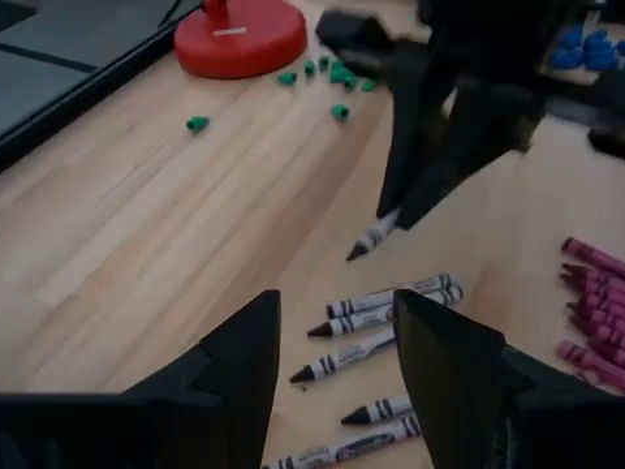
How far is it from the fingertips to the grey crayon at column 400, row 430? Report lengths in inches.
Answer:
4.7
